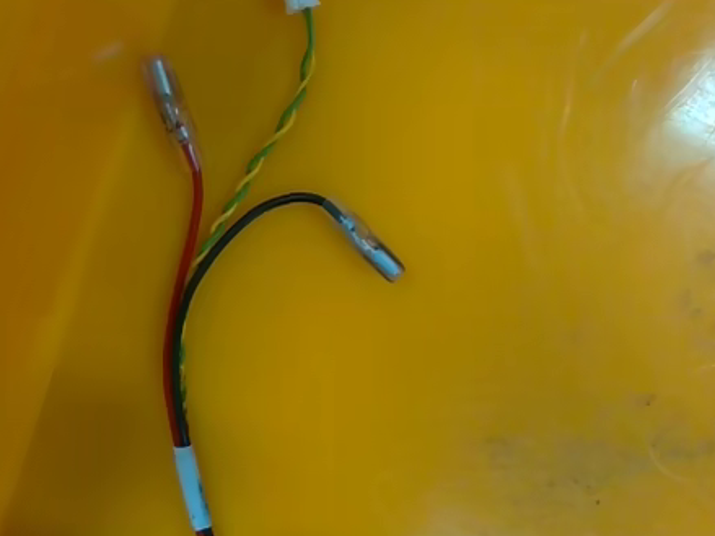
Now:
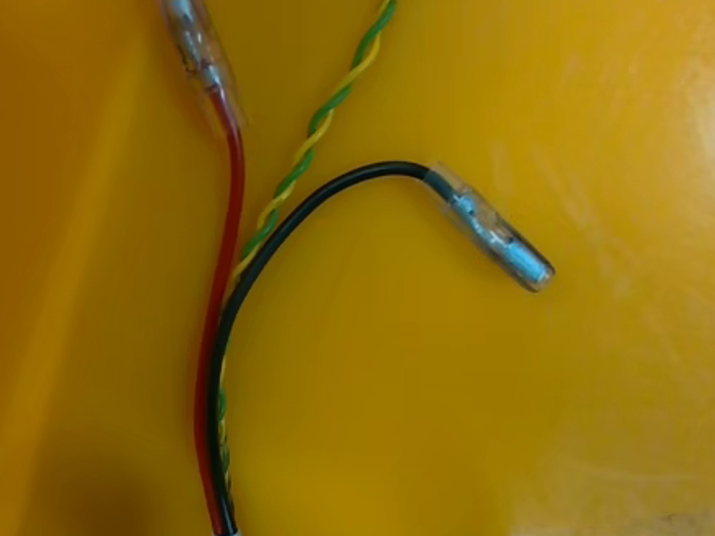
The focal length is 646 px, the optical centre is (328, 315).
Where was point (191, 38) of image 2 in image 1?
[170, 108]
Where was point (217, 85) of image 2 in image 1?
[186, 139]
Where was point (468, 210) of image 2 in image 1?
[350, 228]
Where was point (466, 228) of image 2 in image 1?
[349, 239]
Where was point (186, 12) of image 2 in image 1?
[167, 91]
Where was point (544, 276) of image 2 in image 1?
[397, 271]
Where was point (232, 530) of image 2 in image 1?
[186, 443]
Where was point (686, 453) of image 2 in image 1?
[499, 395]
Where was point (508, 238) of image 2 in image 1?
[375, 247]
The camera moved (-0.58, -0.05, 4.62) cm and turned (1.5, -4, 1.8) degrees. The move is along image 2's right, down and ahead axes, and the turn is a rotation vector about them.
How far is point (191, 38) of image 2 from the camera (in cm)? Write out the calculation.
In image 1: (170, 108)
Lens distortion: small
Corrected for the turn = (170, 108) rotated by (-1.5, 4, -1.8) degrees = (212, 134)
Shift in y = 134 - 38 = 96 px
Pixels from centre = 134 - 315 = -181 px
Depth = (focal length * move down - pixels from centre * move ahead) / shift = (646 * (-0.05) - (-181) * 4.62) / 96 = (-32.3 - (-836.22)) / 96 = 803.92 / 96 = 8.4 cm
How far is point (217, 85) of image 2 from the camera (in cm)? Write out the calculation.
In image 1: (186, 139)
Lens distortion: small
Corrected for the turn = (186, 139) rotated by (-1.5, 4, -1.8) degrees = (228, 163)
Shift in y = 163 - 85 = 78 px
Pixels from centre = 163 - 315 = -152 px
Depth = (focal length * move down - pixels from centre * move ahead) / shift = (646 * (-0.05) - (-152) * 4.62) / 78 = (-32.3 - (-702.24)) / 78 = 669.94 / 78 = 8.6 cm
